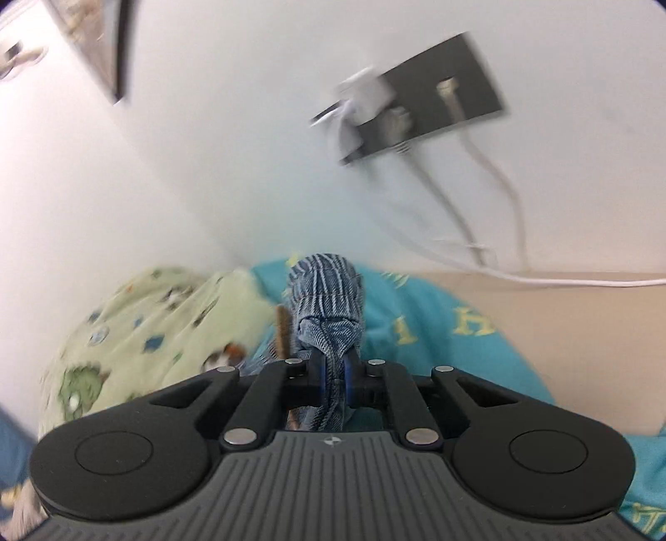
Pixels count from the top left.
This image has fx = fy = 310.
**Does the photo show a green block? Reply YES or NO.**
NO.

**Along the viewing direction, how far away is the dark socket plate? Give it in meters. Reply in plain English. It may not be in the frame, in which case answer skip.**
Around 0.274 m.

**Measure the straight-line distance from the surface at (137, 265) to the surface at (151, 275). Give it in meters. Reply in plain English.**
Approximately 0.136 m.

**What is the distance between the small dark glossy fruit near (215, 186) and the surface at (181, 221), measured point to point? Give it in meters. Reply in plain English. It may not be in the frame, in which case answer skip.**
skip

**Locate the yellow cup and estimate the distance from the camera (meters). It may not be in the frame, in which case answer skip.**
skip

